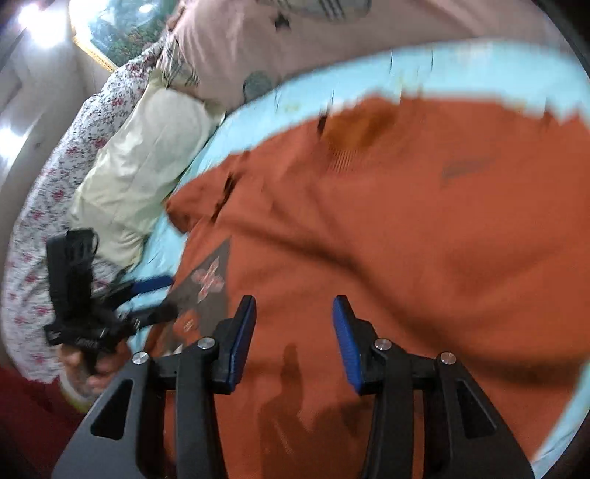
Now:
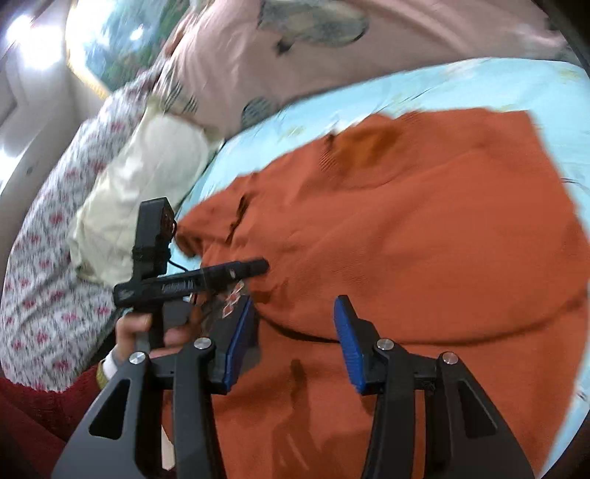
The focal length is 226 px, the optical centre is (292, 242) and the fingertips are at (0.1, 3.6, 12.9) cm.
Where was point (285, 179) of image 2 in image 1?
[275, 159]
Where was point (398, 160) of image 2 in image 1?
[391, 145]
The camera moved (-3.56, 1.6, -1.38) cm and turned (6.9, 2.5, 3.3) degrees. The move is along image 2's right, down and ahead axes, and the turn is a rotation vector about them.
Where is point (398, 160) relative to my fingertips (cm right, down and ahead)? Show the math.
Match in image 1: (391, 145)
Lens distortion: too large to triangulate
Depth ≈ 23.6 cm
Right of the camera ≈ 12.6 cm
Down from the camera ≈ -9.8 cm
From the fingertips = (right, down, depth) - fingertips = (12.6, -9.8, 23.6) - (0.1, 3.6, 12.9) = (12.5, -13.4, 10.7) cm
Between the fingers? no
